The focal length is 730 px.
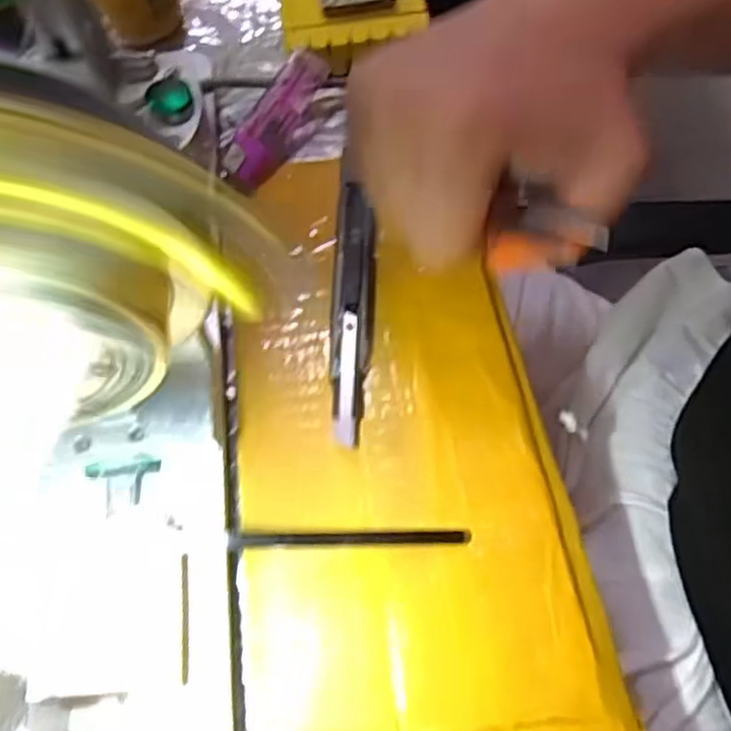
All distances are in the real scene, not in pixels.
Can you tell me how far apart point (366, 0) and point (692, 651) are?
1.172ft

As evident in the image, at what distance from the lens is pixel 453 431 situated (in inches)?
12.15

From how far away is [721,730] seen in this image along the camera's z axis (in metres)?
0.31

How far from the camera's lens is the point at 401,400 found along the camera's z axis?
0.31 metres

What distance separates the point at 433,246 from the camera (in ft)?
0.81

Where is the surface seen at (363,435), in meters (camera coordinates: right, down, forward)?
(-0.001, 0.027, 0.306)

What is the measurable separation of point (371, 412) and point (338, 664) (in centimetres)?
9.6

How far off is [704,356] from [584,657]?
223mm

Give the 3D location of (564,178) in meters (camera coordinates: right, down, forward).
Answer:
(0.069, -0.066, 0.248)

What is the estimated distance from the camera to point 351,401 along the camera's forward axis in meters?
0.31

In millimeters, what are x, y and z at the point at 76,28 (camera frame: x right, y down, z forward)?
(-136, -159, 324)

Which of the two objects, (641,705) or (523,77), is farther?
(641,705)

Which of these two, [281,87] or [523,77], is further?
[281,87]

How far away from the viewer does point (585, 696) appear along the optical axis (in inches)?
10.45

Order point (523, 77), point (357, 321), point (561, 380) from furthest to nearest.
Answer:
point (561, 380) > point (357, 321) > point (523, 77)

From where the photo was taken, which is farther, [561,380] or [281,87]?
[561,380]

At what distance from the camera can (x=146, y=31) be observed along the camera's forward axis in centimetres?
41.2

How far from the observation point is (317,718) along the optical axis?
0.871ft

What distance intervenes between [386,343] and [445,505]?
73 mm

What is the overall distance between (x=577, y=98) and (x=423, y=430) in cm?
14.4

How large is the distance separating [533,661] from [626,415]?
0.516ft

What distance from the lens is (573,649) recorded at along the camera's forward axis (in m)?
0.27

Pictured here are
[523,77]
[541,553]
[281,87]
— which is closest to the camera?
[523,77]
